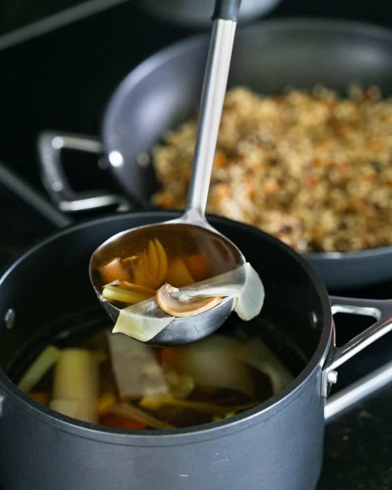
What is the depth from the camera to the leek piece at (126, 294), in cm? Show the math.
Edges: (104, 286), (150, 297)
Physical size across the line of sight: about 2.7 cm
Apparent size = sqrt((150 - 104)^2 + (297 - 286)^2) = 47 px
Focal length: about 1130 px
Depth = focal length * physical size / apparent size = 1130 * 2.7 / 47 = 64.9 cm
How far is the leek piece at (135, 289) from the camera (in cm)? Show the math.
Edges: (120, 282), (155, 294)
Physical size across the line of sight: about 2.2 cm
Apparent size = sqrt((155 - 120)^2 + (294 - 282)^2) = 37 px
Depth = focal length * physical size / apparent size = 1130 * 2.2 / 37 = 67.2 cm
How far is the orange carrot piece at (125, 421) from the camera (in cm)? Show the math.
Edges: (100, 418), (145, 427)
Physical size across the line of sight: about 2.7 cm
Apparent size = sqrt((145 - 100)^2 + (427 - 418)^2) = 46 px
Depth = focal length * physical size / apparent size = 1130 * 2.7 / 46 = 66.3 cm
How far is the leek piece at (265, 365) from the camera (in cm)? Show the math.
Edges: (242, 339), (285, 387)
Physical size across the line of sight: about 4.0 cm
Apparent size = sqrt((285 - 242)^2 + (387 - 339)^2) = 64 px
Depth = focal length * physical size / apparent size = 1130 * 4.0 / 64 = 70.6 cm
